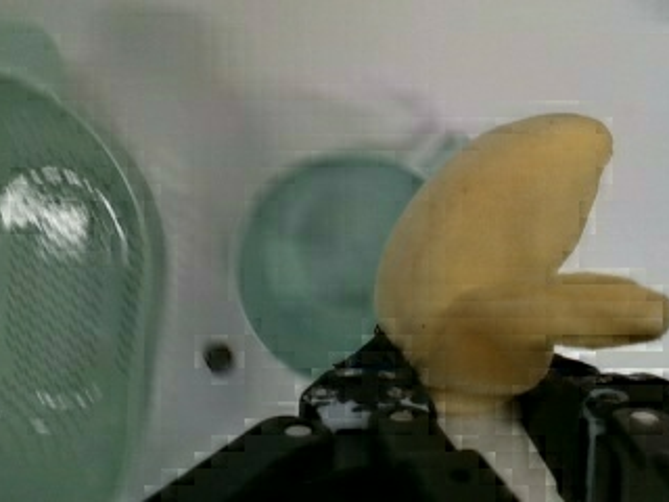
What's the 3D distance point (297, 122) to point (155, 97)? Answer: 8.7cm
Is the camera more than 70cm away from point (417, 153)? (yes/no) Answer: no
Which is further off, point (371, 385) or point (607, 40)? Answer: point (607, 40)
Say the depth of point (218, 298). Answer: 37.4cm
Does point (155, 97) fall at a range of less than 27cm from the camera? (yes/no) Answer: no
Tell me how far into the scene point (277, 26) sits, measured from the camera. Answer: 39.7cm
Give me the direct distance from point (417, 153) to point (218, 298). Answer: 14.6cm
